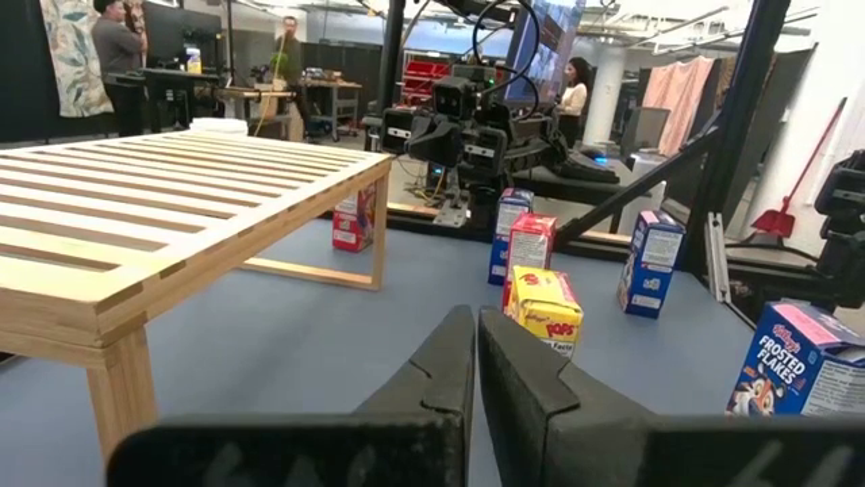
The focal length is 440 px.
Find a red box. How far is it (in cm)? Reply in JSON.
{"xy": [533, 230], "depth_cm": 44.4}
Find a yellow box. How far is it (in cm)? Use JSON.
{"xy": [545, 310], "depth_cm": 27.7}
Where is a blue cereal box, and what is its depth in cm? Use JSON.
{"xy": [658, 234], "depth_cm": 51.8}
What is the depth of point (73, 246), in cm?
17.9
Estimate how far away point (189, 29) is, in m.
3.847
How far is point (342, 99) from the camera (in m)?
5.158
